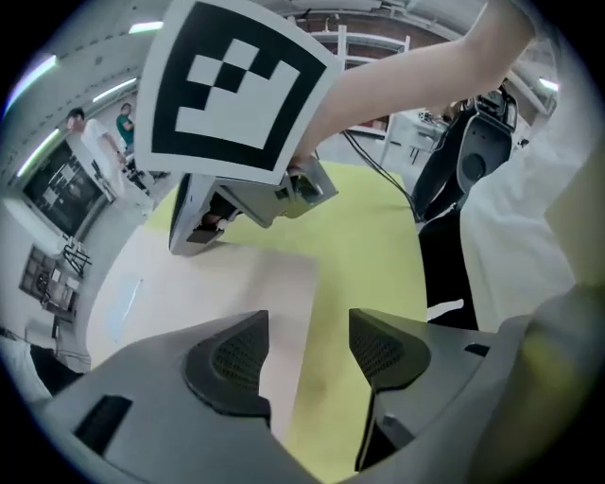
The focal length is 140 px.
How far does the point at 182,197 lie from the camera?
0.123m

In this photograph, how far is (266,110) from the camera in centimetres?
7.5

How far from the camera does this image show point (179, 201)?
0.403 feet
